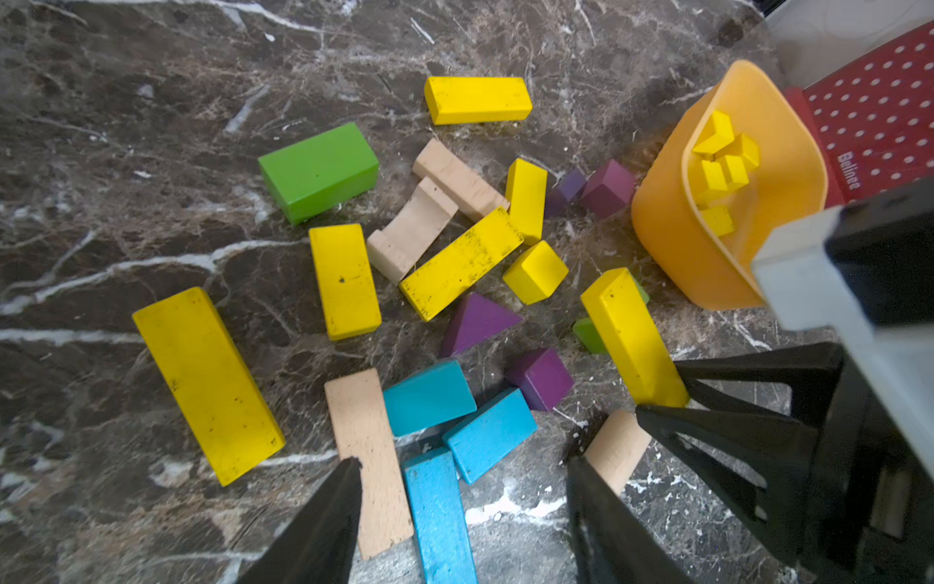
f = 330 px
1. How much does the slim yellow bar seen at (225, 410) measure along its longest side?
8.9cm
2. Which is further into the scene, the slim yellow bar seen at (225, 410) or the purple cube seen at (540, 374)?
The purple cube
3. Give me the range from the camera to the purple triangle seen at (481, 319).
20.7cm
